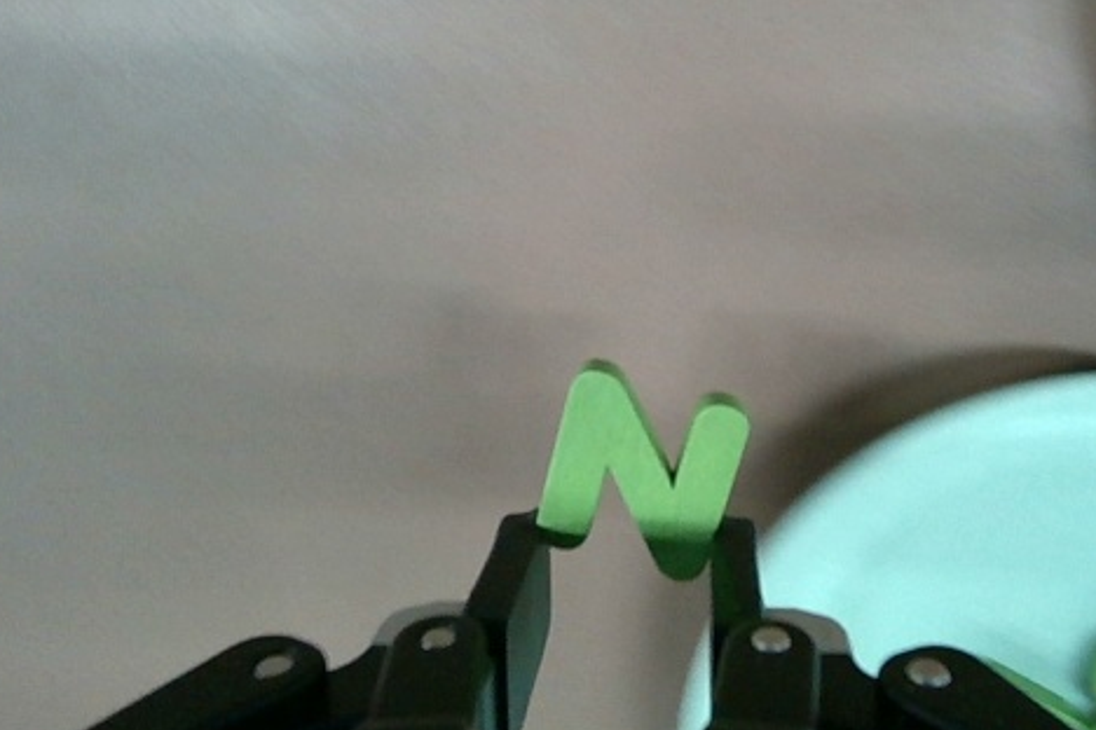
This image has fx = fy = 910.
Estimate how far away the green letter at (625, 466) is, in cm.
14.8
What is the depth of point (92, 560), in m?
0.233
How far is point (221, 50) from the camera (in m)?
0.211
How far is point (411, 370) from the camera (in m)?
0.223
